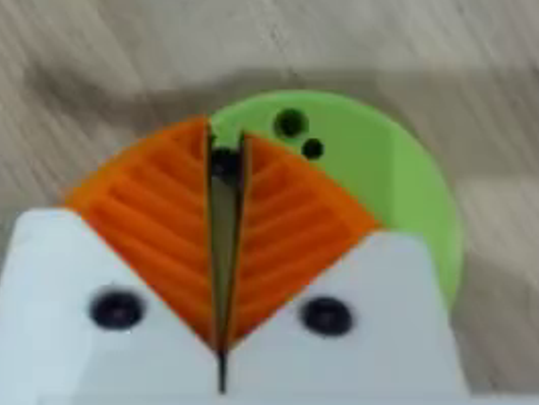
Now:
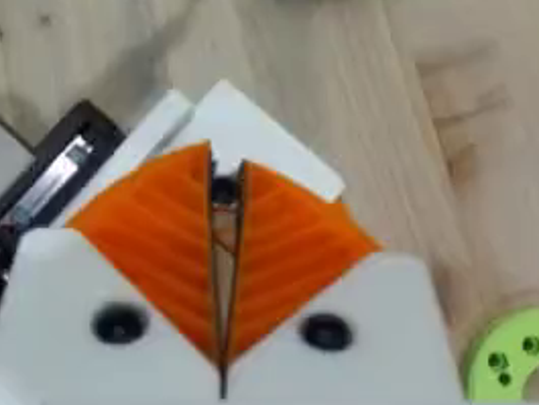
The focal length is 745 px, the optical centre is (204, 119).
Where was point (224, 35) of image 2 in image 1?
out of view
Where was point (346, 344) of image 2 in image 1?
on the gripper
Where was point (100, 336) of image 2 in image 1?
on the gripper
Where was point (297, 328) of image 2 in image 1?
on the gripper
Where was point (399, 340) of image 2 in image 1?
on the gripper
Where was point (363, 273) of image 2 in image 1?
on the gripper
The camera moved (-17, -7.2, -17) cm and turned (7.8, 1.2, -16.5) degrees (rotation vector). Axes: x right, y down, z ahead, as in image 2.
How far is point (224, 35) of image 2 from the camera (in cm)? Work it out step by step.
Match in image 1: out of view, so can't triangulate
Depth by eye ≈ 42.9 cm
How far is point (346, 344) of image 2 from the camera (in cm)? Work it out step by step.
Match in image 1: it moves with the camera, so can't triangulate
Depth by eye ≈ 13.0 cm
